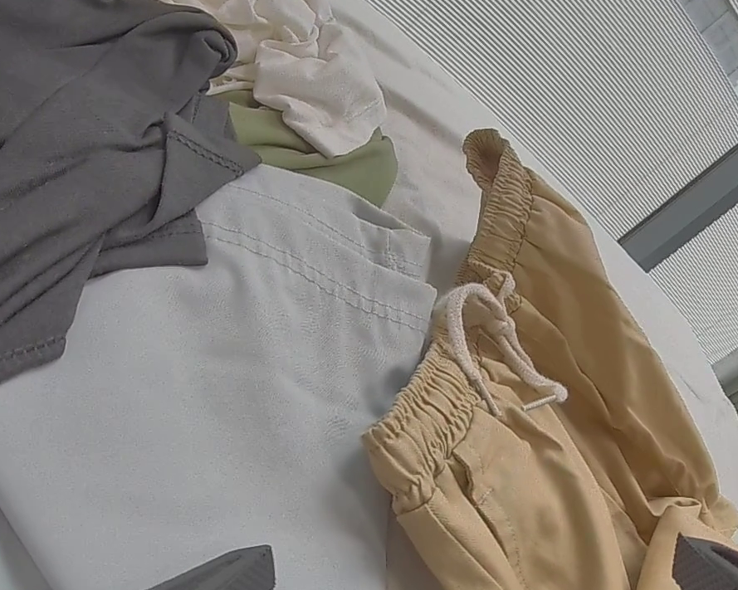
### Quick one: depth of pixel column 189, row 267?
around 140 mm

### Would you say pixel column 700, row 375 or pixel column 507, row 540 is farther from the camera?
pixel column 700, row 375

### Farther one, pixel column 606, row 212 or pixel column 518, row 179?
pixel column 606, row 212

